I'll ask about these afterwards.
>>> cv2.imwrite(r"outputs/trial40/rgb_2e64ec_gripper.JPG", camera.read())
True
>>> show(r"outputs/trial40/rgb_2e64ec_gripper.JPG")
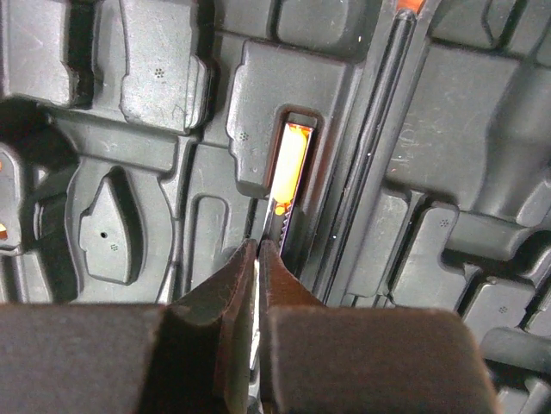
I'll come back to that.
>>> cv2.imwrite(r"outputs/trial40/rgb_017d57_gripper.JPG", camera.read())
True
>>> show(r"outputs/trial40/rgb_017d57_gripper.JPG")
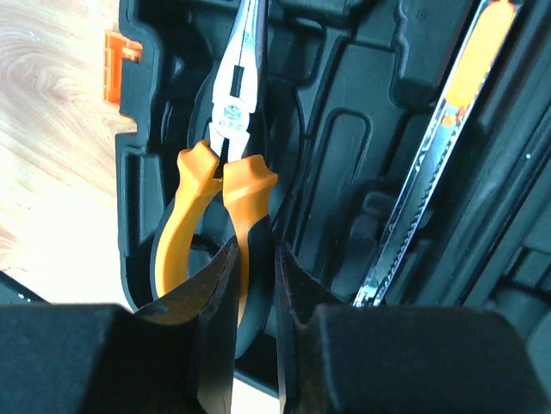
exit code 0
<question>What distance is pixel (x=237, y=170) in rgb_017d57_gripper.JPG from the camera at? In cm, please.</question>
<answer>12.5 cm</answer>
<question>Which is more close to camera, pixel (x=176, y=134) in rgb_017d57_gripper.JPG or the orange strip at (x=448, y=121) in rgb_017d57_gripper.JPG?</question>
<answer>The orange strip at (x=448, y=121) in rgb_017d57_gripper.JPG</answer>
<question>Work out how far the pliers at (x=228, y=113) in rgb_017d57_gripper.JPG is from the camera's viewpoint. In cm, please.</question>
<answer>12.3 cm</answer>
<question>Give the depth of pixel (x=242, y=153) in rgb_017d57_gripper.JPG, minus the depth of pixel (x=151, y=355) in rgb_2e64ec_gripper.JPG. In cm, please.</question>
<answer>9.4 cm</answer>
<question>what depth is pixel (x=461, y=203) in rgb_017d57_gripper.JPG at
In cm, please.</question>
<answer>10.9 cm</answer>
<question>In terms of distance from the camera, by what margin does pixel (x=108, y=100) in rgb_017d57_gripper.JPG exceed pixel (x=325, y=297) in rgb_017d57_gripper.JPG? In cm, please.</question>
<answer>8.9 cm</answer>
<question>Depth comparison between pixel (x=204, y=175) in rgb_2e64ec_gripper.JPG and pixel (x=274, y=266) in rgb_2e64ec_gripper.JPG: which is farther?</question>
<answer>Pixel (x=204, y=175) in rgb_2e64ec_gripper.JPG</answer>
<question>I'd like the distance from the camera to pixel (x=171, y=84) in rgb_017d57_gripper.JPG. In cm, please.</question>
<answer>13.6 cm</answer>
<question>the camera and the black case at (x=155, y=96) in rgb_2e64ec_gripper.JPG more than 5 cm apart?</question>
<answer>Yep</answer>
